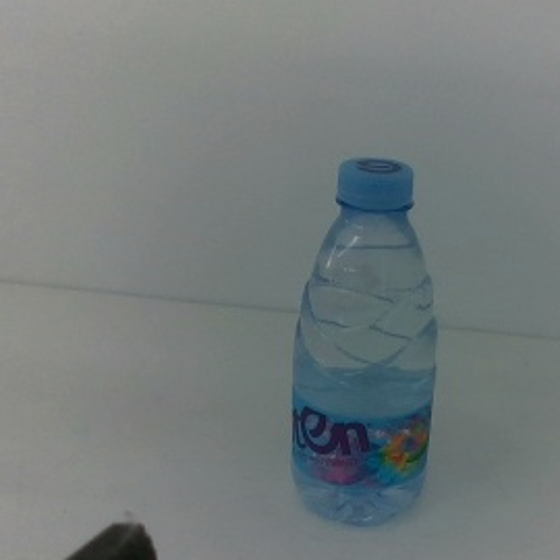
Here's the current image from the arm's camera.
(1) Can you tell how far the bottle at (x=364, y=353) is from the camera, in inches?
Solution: 15.8
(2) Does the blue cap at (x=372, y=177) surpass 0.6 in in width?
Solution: Yes.
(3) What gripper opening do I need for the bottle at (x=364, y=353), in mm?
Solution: 63
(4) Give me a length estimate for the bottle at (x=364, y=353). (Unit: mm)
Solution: 166
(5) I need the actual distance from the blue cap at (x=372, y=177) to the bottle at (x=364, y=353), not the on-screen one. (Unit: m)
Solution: 0.075
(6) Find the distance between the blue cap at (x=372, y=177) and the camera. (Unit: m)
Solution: 0.379
